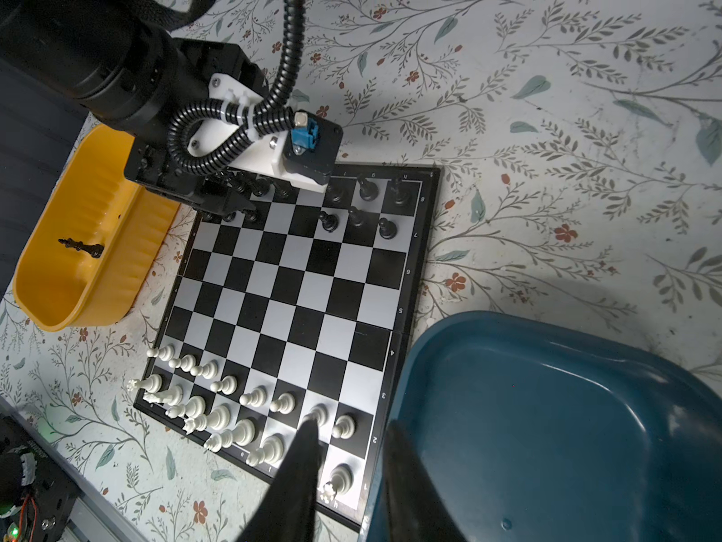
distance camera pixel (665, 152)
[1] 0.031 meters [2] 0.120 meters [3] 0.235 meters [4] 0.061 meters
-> 3
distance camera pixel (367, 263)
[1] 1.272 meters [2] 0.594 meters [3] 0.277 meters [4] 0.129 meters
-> 3
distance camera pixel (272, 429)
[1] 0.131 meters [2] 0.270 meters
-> 2
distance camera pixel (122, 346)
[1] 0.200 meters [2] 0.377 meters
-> 2
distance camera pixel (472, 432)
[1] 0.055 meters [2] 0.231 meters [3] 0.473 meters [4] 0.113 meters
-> 2
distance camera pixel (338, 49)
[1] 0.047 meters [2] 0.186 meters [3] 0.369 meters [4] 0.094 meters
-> 3
